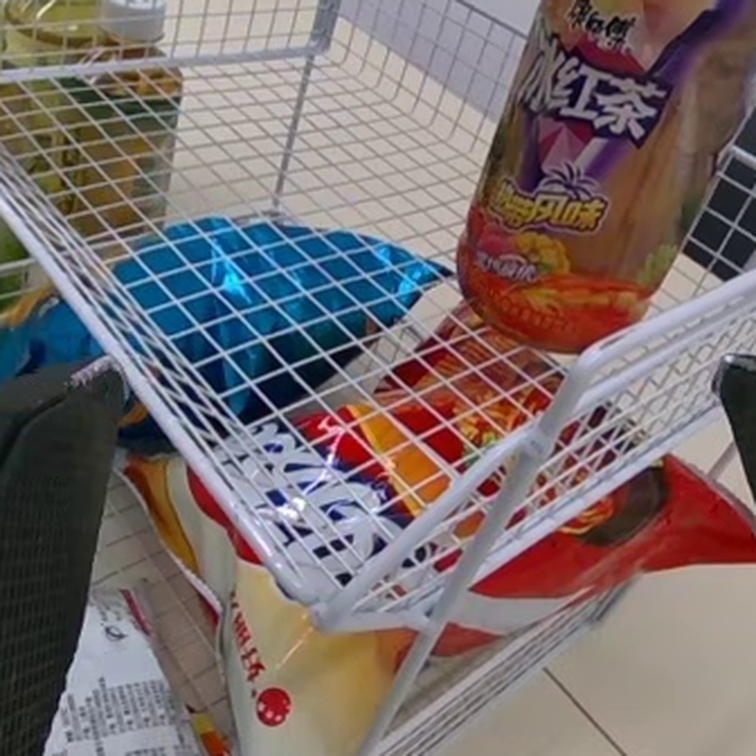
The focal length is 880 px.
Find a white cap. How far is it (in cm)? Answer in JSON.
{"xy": [133, 7], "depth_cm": 38.8}
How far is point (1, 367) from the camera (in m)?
0.333
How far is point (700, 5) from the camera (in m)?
0.204
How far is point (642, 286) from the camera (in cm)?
25.6
